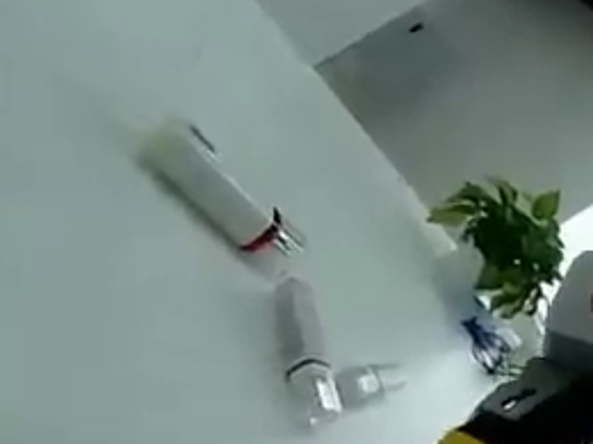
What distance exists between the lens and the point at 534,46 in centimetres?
292.2

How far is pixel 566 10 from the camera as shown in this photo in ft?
9.53

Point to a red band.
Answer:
(258, 242)

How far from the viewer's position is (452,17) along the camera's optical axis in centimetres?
341.1

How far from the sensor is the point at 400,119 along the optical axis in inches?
128.19

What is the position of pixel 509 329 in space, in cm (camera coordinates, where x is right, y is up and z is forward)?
(57.9, -29.9, 120.9)

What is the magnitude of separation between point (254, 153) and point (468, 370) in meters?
0.62

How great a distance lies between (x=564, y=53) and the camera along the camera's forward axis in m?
2.78

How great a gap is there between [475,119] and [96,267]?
305.2cm

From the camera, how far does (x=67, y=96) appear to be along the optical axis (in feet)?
0.98

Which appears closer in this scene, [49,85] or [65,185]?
[65,185]

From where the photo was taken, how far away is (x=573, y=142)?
2515 mm

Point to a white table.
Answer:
[14, 351]

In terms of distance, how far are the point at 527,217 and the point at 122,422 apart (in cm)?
112.8

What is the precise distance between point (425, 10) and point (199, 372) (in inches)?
154.94

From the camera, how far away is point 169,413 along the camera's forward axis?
234 mm

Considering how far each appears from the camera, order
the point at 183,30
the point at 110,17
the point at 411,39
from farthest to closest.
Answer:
the point at 411,39 > the point at 183,30 > the point at 110,17

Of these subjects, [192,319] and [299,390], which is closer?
[192,319]

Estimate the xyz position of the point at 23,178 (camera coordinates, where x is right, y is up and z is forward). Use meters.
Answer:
(-0.151, 0.024, 0.231)

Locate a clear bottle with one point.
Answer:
[304, 351]
